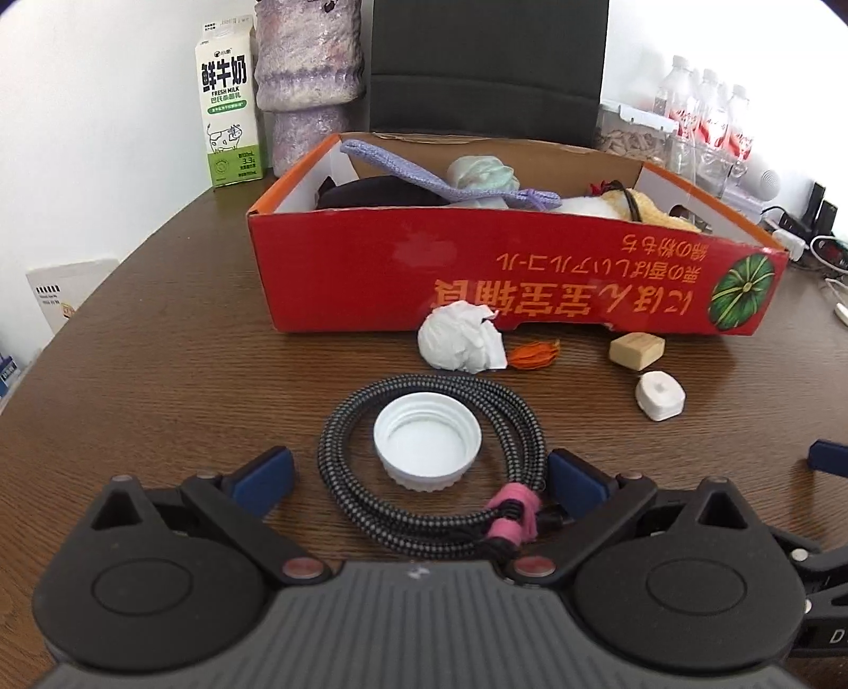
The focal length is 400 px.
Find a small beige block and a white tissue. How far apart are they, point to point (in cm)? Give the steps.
Small beige block: at (637, 350), depth ≈ 18.9 cm
White tissue: at (457, 338), depth ≈ 18.6 cm
Offset in the image plane ≈ 9.8 cm
Depth offset = 18.9 - 18.6 = 0.3 cm
Distance = sqrt(offset in the image plane^2 + depth offset^2) = sqrt(9.8^2 + 0.3^2) = 9.8 cm
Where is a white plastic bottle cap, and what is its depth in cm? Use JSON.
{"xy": [428, 436], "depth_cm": 15.7}
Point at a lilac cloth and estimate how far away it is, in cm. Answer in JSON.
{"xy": [534, 199], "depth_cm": 21.8}
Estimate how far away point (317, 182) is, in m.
0.26
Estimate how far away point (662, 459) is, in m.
0.16
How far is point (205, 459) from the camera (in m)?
0.15
